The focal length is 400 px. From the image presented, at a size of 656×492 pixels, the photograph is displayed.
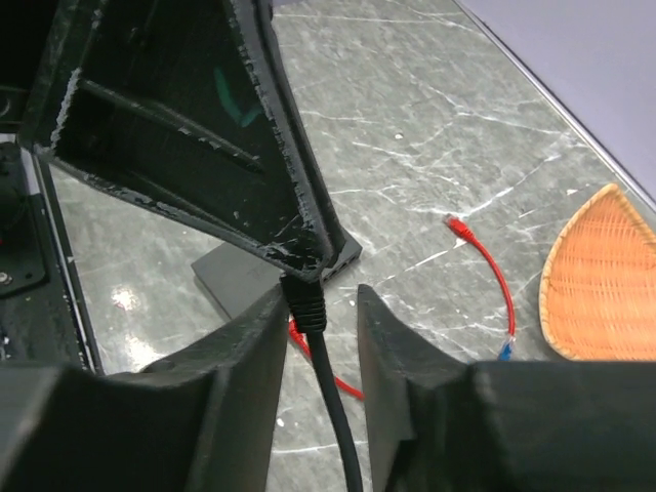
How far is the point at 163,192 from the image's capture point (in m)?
0.118

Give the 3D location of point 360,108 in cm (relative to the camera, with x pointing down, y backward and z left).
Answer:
(-19.7, -58.6, -3.6)

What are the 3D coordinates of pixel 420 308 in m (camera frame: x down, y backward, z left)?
(0.072, -0.455, -0.096)

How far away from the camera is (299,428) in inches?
15.16

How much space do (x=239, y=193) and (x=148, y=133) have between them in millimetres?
30

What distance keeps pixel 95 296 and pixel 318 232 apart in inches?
15.44

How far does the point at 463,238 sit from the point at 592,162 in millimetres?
262

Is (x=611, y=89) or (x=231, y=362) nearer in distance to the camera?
(x=231, y=362)

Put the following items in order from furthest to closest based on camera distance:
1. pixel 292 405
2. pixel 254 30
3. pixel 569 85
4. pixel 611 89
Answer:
pixel 569 85
pixel 611 89
pixel 292 405
pixel 254 30

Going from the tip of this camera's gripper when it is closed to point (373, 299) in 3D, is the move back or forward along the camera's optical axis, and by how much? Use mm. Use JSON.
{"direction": "back", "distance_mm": 26}

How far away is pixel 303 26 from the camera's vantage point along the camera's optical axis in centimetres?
65.7

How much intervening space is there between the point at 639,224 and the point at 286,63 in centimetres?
52.8

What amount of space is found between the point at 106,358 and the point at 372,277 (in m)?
0.288

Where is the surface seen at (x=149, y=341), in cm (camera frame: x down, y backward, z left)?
(9.9, -40.6, 18.9)

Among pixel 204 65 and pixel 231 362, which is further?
pixel 204 65

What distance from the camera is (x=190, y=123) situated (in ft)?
0.369

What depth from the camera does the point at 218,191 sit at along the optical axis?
119 mm

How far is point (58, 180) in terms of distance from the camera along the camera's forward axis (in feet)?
1.569

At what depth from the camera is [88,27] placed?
9.4 centimetres

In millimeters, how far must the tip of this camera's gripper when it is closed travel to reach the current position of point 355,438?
291

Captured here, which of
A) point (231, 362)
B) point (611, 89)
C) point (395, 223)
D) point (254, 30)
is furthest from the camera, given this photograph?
point (611, 89)

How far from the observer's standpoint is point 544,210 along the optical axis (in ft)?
1.768

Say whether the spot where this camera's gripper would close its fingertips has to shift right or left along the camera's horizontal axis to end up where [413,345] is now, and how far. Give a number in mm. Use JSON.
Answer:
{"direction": "right", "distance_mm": 22}

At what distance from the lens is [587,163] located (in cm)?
58.8

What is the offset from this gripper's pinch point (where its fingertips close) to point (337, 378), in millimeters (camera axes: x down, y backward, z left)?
(116, -252, -7)

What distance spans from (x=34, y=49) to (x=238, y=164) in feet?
0.194

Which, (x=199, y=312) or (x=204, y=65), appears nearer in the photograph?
(x=204, y=65)
